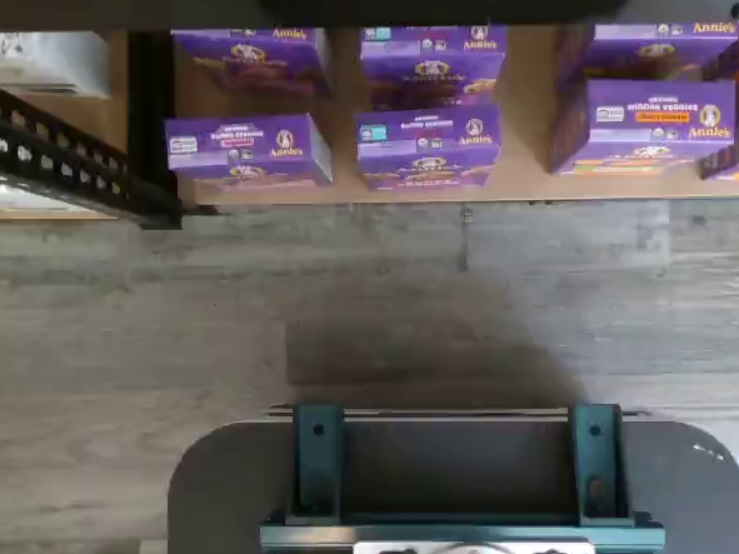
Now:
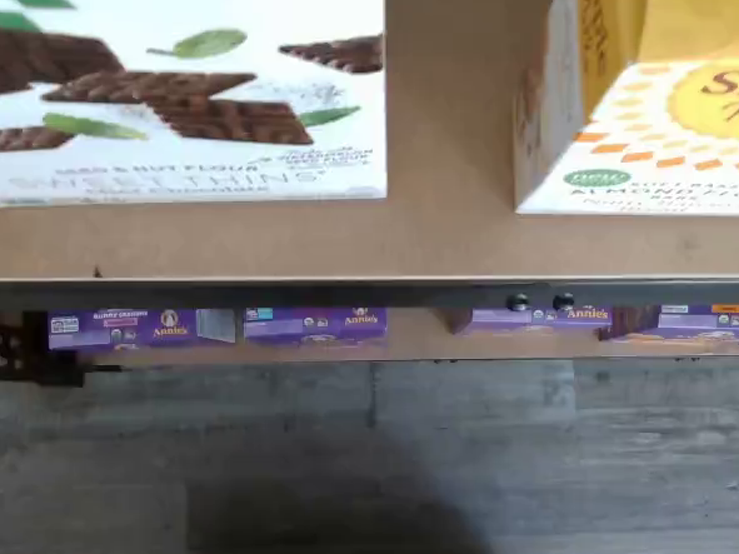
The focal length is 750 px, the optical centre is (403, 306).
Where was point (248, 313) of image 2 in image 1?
[362, 131]
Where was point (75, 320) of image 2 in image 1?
[193, 140]
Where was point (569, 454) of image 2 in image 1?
[661, 297]
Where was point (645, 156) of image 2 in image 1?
out of view
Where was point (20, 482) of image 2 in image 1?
[126, 320]
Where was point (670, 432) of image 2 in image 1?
out of view
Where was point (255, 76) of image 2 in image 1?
out of view
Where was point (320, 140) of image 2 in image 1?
out of view
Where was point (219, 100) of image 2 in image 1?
out of view
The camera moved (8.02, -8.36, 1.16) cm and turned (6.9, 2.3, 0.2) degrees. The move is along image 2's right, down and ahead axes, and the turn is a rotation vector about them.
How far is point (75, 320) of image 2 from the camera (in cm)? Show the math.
In image 1: (193, 140)
Lens distortion: small
Without the rotation = (193, 140) rotated by (-6.9, -2.3, -0.2) degrees = (164, 232)
Disparity in x = 164 - 75 = 89 px
Pixels from centre = 164 - 403 = -239 px
Depth = (focal length * move right - pixels from centre * move ahead) / disparity = (750 * 8.02 - (-239) * 1.16) / 89 = (6015 - (-277.24)) / 89 = 6292.24 / 89 = 70.7 cm
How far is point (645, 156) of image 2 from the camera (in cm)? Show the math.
In image 1: out of view, so can't triangulate
Depth by eye ≈ 20.3 cm
